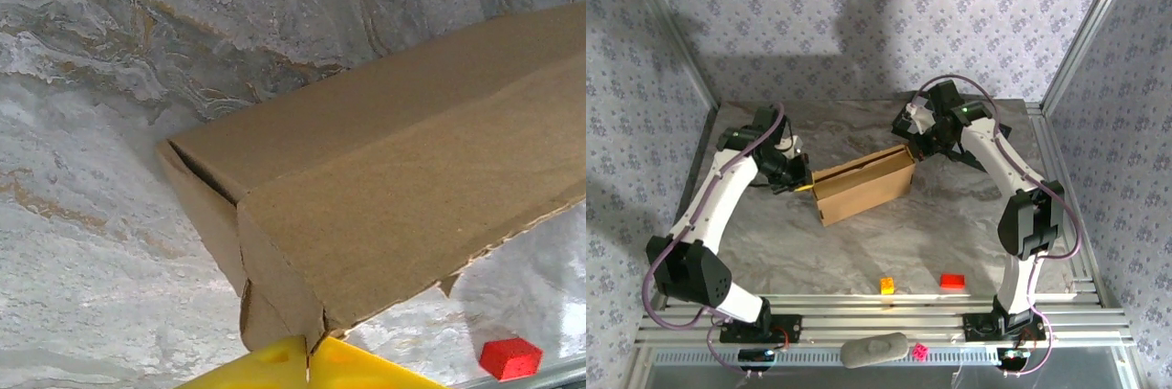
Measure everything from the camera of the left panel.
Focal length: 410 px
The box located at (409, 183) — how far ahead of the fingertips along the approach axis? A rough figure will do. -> Looks like 3 centimetres.
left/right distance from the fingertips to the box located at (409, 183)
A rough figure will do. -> My estimate is 3 centimetres to the right.
